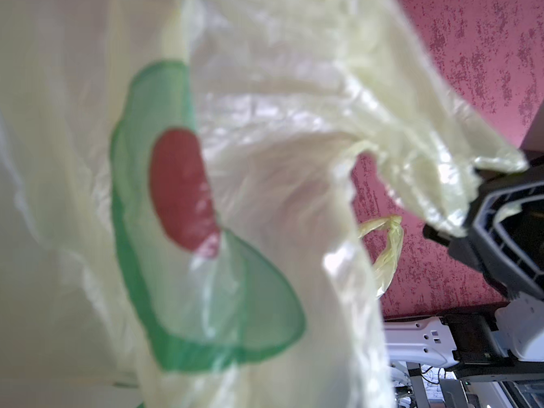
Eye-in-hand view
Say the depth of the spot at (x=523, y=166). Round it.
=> 10 centimetres
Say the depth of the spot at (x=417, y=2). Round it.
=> 59 centimetres
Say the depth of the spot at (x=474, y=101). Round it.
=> 62 centimetres
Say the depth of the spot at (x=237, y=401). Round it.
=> 6 centimetres
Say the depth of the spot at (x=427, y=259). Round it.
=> 73 centimetres
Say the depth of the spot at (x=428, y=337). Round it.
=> 45 centimetres
